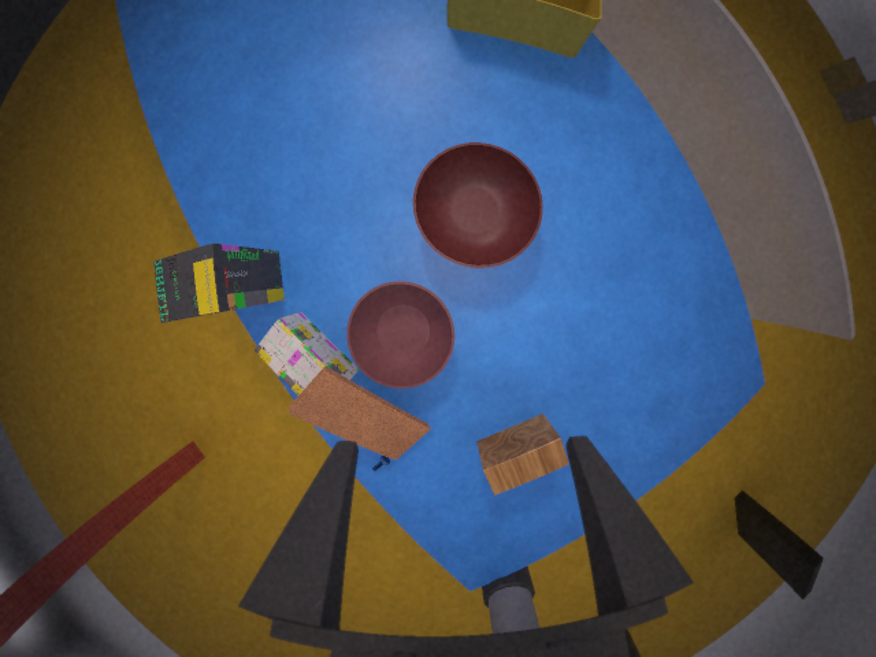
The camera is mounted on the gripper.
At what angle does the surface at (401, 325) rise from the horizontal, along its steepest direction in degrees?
0
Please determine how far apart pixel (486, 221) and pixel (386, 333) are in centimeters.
17
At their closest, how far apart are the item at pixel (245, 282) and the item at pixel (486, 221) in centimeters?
17
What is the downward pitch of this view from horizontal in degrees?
81
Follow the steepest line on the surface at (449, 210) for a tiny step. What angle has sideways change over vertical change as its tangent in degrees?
84
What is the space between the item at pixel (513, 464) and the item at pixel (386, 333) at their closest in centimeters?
11
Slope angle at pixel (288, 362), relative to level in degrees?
0
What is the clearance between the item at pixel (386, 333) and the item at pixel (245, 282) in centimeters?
10
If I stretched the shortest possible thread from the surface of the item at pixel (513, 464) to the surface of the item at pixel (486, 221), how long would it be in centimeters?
20
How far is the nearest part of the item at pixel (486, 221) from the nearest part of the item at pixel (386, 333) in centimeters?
4
